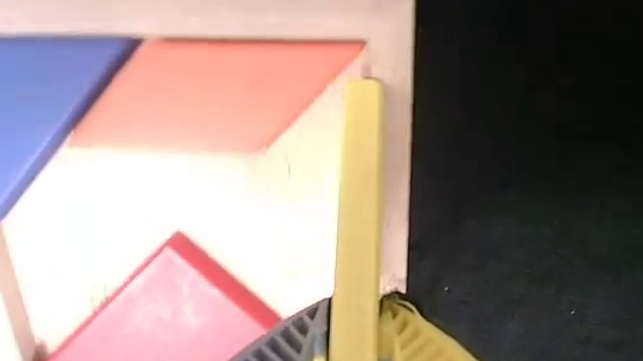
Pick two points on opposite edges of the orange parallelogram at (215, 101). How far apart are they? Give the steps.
Physical size ≈ 2.8 cm
Opposite edges: (215, 152), (217, 40)
Size in pixels = sqrt((217 - 215)^2 + (152 - 40)^2) = 112 px
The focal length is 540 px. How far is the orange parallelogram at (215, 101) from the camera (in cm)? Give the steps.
Distance from the camera = focal length * physical size / size in pixels = 540 * 2.8 / 112 = 13.5 cm
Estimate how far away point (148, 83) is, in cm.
14.0
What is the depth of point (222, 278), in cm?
16.0
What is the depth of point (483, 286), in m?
0.16
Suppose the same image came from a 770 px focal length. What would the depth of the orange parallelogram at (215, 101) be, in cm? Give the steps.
Distance from the camera = focal length * physical size / size in pixels = 770 * 2.8 / 112 = 19.2 cm
